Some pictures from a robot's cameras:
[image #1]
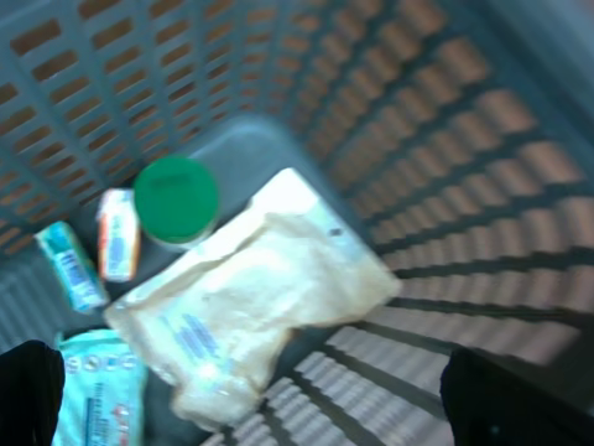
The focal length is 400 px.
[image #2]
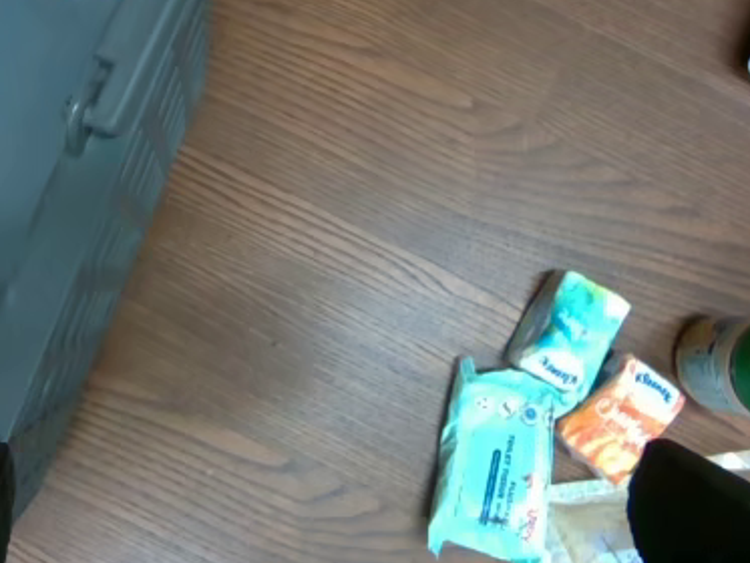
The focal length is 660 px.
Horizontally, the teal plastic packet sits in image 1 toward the left.
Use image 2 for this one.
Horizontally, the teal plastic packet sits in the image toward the right.
